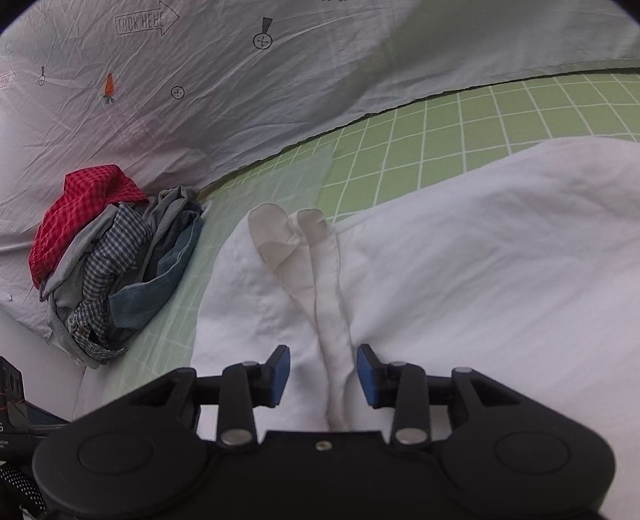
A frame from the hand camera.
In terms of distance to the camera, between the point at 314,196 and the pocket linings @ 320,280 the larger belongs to the point at 314,196.
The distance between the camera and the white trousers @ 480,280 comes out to 12.8 cm.
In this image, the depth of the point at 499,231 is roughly 12.2 cm.
